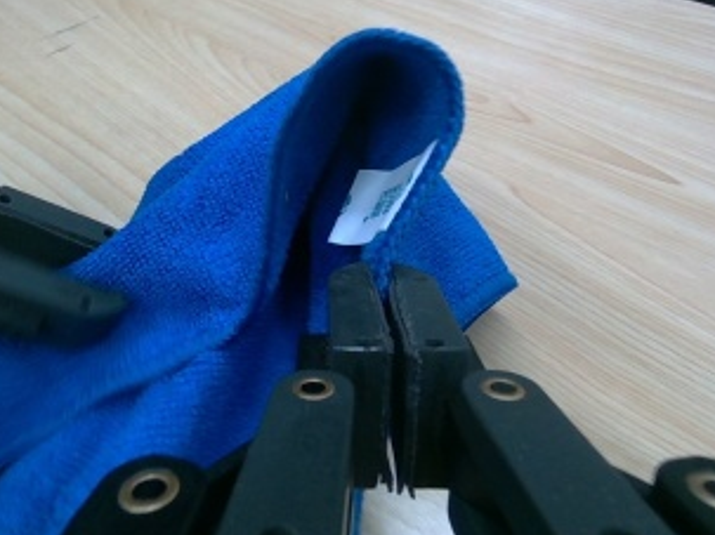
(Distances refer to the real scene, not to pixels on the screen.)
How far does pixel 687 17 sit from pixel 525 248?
24.0 cm

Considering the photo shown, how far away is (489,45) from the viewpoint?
0.308m

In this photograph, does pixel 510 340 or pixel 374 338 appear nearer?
pixel 374 338

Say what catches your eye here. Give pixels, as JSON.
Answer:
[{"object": "white label", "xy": [381, 203]}]

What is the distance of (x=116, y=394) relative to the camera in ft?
0.476

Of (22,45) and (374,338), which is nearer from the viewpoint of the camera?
(374,338)

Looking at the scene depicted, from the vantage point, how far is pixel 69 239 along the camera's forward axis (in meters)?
0.136

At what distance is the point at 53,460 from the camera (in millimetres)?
129

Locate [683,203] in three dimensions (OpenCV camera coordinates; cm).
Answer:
(13.9, -2.7, 22.6)

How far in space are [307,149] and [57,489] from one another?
0.106 metres

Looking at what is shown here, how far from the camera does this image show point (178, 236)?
0.142 metres

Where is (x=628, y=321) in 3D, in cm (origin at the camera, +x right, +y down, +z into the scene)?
(9.7, 1.9, 18.7)

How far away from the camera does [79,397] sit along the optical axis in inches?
5.68

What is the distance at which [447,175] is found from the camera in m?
0.234

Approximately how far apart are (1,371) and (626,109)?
0.293m

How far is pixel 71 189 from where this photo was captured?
223mm

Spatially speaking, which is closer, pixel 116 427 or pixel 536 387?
pixel 536 387

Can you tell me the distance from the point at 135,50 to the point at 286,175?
228 millimetres
